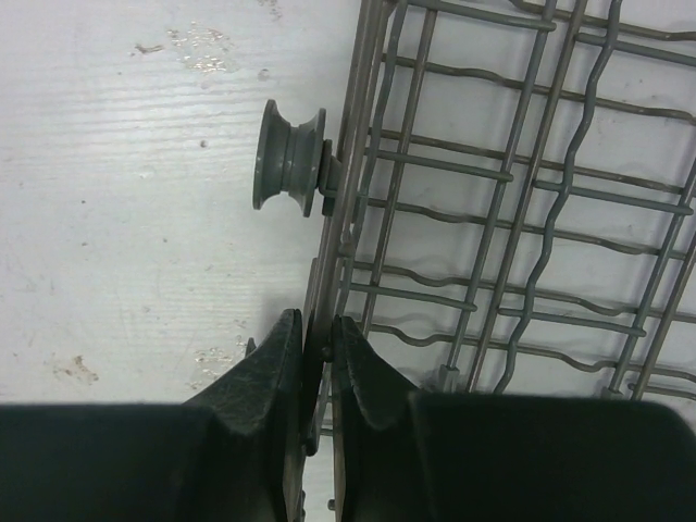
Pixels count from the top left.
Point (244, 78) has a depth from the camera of 19.0 centimeters.
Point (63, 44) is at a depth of 18.1 centimeters.
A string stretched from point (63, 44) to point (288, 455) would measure 18.6 centimeters.
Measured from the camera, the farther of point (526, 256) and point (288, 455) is point (526, 256).
